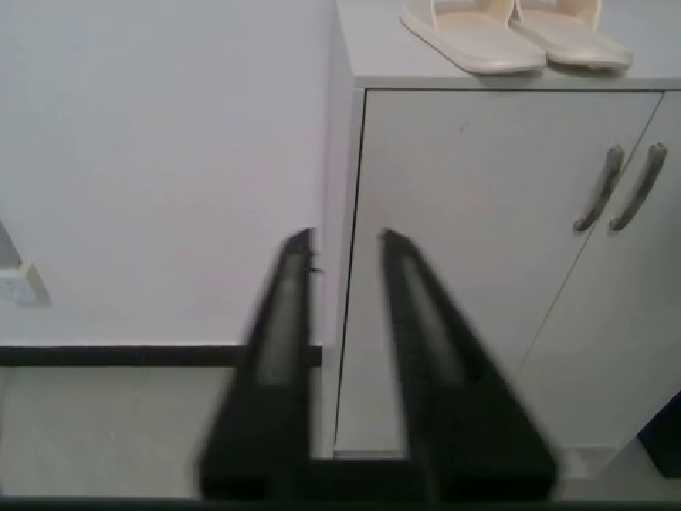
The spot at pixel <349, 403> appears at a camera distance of 54.9 centimetres.
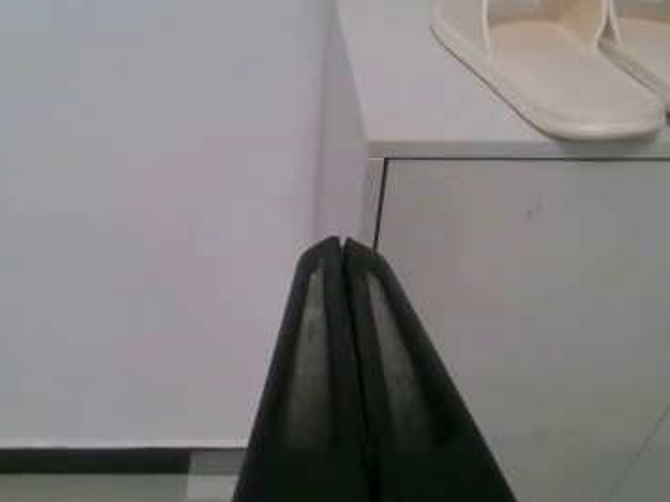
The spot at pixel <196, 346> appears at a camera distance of 64.1 centimetres.
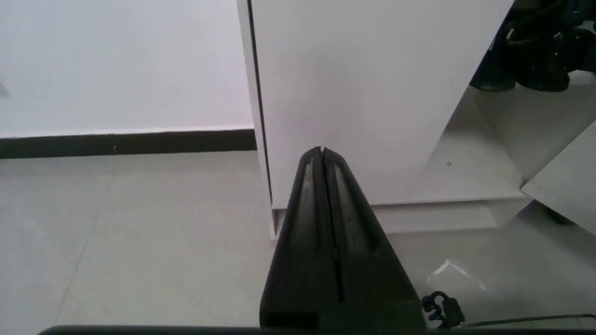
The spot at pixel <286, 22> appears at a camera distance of 22.5 centimetres.
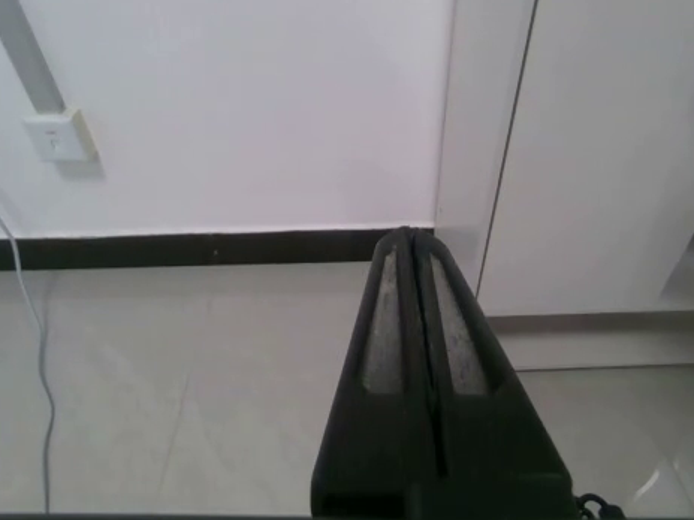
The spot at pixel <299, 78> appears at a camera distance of 56.6 centimetres.
